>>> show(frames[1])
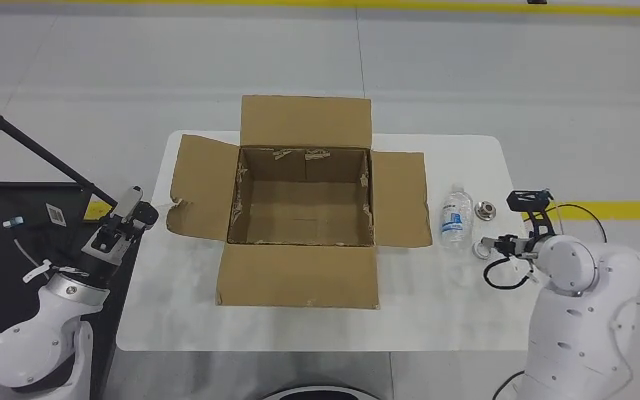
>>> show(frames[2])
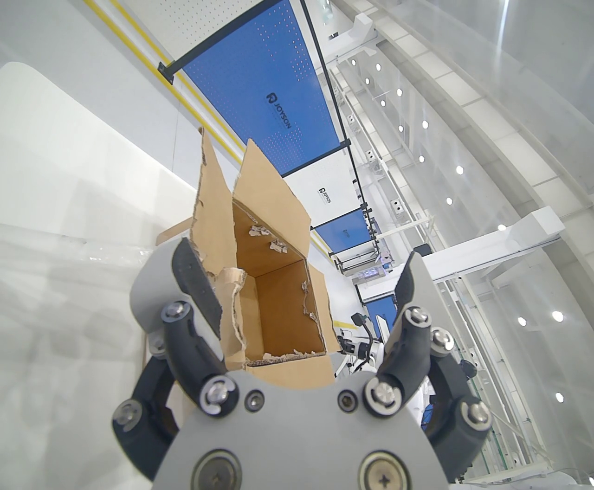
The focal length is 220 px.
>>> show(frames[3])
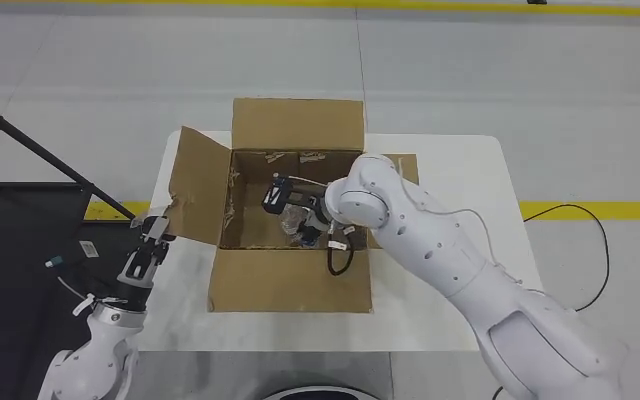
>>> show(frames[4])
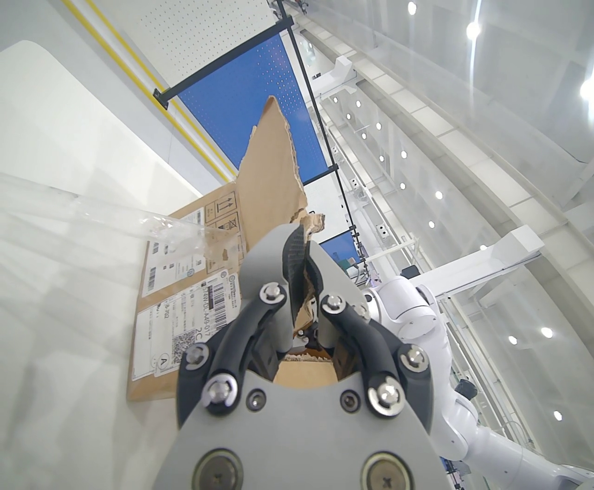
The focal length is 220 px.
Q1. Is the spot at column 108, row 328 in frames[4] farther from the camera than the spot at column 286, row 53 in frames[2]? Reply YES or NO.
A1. NO

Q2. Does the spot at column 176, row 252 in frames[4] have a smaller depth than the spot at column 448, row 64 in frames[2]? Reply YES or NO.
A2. YES

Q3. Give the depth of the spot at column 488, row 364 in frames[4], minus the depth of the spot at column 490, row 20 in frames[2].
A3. 1.6 meters

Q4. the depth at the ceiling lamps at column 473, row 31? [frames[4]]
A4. 4.9 meters

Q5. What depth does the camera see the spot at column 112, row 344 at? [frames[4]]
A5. 0.2 meters

